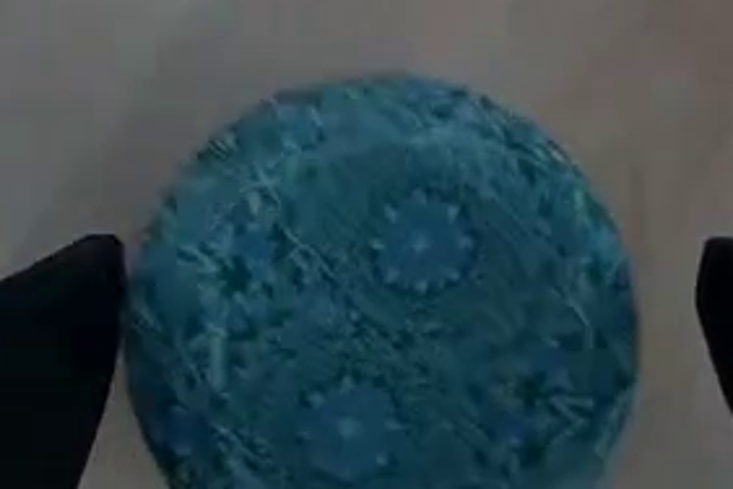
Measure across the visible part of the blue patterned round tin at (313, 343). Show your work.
Real size ≈ 6.0 cm
Endpoints: (125, 360), (635, 314)
Size in pixels = √((635 − 125)² + (360 − 314)²) = 512 px
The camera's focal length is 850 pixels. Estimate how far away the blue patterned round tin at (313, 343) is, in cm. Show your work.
Depth = focal length × real size / size in pixels = 850 × 6.0 / 512 = 10.0 cm
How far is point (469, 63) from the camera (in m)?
0.146
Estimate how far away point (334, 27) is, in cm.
14.4
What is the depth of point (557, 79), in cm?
14.5
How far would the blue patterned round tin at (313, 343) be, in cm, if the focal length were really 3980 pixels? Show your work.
Depth = focal length × real size / size in pixels = 3980 × 6.0 / 512 = 46.6 cm
